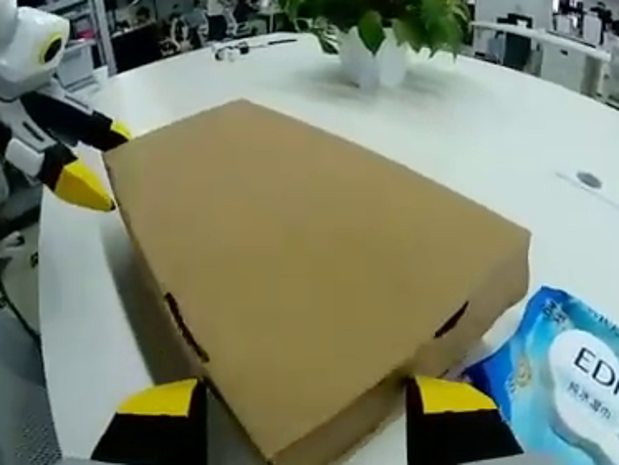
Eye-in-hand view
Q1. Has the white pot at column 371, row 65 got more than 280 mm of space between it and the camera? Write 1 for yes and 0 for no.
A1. 1

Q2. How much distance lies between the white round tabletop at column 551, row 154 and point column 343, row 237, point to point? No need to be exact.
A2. 430 mm.

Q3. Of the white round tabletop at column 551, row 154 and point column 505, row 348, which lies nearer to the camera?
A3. Point column 505, row 348.

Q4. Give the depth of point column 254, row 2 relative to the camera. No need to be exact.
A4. 5122 mm.

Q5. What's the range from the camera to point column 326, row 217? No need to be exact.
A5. 164 mm.

